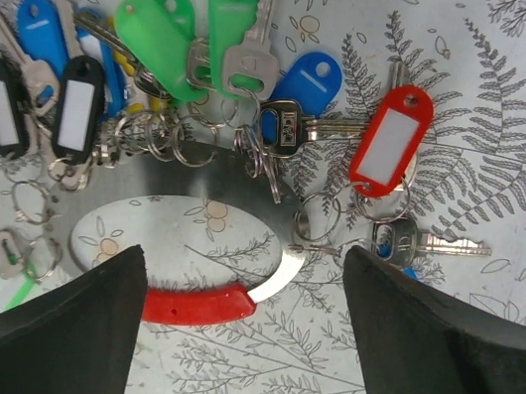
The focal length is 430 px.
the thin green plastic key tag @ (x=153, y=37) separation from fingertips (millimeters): 97
